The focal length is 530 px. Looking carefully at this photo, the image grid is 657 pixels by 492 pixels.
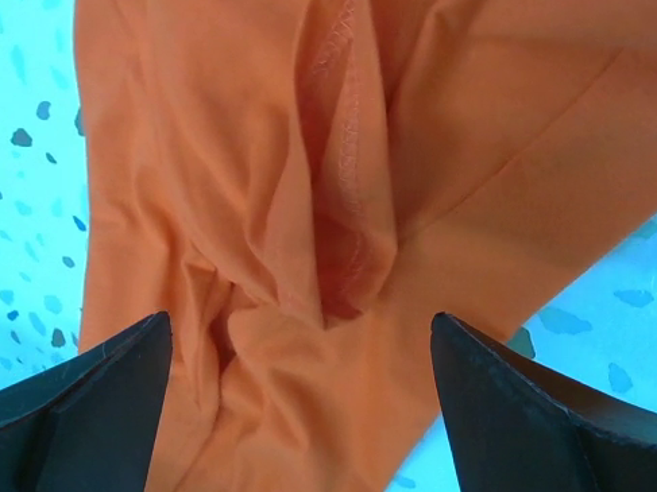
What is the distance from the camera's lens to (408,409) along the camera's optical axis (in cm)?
21.9

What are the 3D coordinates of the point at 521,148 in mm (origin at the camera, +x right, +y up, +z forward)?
(61, 31, 172)

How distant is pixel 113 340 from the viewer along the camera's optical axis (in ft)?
0.39

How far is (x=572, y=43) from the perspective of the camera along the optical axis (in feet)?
0.50

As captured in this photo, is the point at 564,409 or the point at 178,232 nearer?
the point at 564,409

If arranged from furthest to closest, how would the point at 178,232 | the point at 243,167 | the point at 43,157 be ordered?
the point at 43,157 → the point at 178,232 → the point at 243,167

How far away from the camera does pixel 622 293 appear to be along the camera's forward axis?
0.18 metres

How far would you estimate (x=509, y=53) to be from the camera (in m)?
0.16

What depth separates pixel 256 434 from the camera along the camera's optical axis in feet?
0.86

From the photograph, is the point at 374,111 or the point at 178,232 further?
the point at 178,232

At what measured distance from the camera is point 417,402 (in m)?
0.22

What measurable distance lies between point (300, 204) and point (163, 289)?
4.79 inches

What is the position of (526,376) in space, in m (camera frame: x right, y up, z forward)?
(0.036, -0.024, 0.097)

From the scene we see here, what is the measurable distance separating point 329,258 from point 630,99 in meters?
0.10

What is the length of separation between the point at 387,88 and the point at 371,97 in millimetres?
13

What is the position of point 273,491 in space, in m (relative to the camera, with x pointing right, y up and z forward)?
(-0.029, -0.130, 0.275)

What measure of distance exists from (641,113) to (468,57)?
5.2 centimetres

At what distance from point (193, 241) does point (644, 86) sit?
0.17 meters

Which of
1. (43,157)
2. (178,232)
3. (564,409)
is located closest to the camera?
(564,409)

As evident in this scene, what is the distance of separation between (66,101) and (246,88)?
0.410 ft

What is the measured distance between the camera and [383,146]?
0.16m

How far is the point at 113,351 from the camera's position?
0.11 meters
